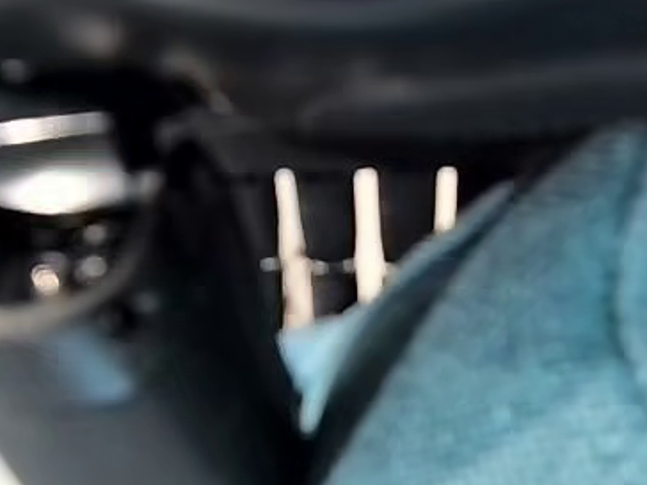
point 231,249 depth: 8.0 centimetres
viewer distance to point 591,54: 5.4 centimetres
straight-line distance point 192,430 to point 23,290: 2.7 centimetres
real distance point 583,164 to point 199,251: 5.4 centimetres
